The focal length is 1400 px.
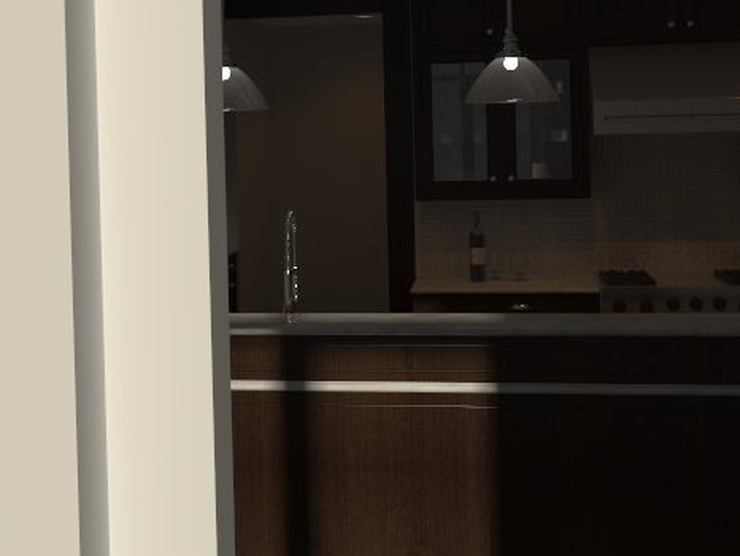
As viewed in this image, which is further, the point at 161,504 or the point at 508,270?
the point at 508,270

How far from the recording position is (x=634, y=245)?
780 cm

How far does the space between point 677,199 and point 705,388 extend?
3.37 metres

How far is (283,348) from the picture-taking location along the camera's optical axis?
4.66 meters

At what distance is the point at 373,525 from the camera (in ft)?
15.4

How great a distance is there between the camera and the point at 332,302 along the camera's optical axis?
1156cm

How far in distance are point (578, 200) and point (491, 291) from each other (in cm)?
89

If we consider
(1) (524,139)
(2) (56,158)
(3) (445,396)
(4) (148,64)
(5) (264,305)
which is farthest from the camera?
(5) (264,305)

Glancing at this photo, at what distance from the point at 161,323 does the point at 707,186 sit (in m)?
7.21

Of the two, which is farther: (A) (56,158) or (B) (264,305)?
(B) (264,305)

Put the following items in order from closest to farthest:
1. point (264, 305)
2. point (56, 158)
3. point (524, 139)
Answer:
1. point (56, 158)
2. point (524, 139)
3. point (264, 305)

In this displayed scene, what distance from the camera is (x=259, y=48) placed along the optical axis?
1097 centimetres

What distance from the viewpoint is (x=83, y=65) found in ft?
2.49

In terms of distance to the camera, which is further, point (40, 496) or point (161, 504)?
point (161, 504)

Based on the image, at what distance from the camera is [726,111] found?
7107mm

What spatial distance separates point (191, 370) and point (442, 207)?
710cm

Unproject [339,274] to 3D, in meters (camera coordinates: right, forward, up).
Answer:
(-0.26, 11.53, 0.04)

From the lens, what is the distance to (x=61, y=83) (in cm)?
72

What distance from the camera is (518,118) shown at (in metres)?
7.49

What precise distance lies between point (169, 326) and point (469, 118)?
6.80 m

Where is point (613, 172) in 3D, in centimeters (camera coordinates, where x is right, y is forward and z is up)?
(131, 777, 58)

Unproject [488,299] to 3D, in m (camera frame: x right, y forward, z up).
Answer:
(0.59, 7.30, -0.10)

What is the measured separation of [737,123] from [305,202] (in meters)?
4.96
